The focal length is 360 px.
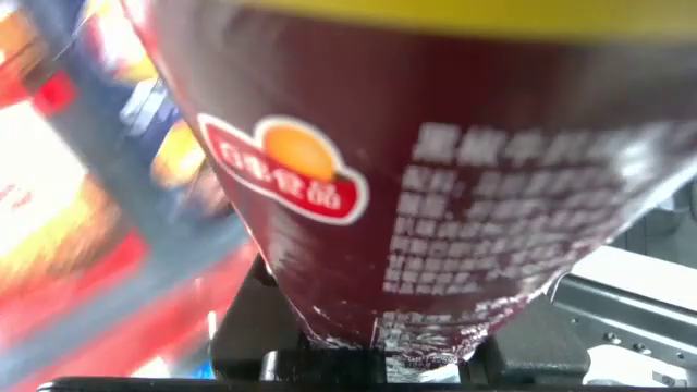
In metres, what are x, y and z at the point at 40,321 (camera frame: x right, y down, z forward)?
(-0.190, 0.075, 0.217)

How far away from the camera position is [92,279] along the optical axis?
0.228 m

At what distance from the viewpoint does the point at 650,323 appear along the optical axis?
377mm

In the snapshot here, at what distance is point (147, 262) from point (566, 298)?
17.01 inches

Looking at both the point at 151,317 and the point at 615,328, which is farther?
the point at 615,328

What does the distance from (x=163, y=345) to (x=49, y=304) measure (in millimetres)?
73

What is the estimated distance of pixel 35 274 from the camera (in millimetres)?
204

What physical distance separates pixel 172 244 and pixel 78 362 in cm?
8.7

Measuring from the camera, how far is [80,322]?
222 millimetres

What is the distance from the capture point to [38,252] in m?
0.198

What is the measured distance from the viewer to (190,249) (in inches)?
10.00

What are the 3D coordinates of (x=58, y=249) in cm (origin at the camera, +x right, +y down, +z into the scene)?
(-16.9, 2.9, 20.5)

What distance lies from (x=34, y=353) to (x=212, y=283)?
0.106 meters

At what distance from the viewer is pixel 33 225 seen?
0.190m

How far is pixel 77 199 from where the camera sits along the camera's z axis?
199 mm

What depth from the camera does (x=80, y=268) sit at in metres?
0.220

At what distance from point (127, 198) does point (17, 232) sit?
5.4 centimetres

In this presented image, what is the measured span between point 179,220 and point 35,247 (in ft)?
0.258

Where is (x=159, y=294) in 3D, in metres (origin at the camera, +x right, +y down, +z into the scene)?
(-0.127, 0.063, 0.239)

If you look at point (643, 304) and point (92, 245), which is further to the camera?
point (643, 304)

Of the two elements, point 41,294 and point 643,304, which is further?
point 643,304
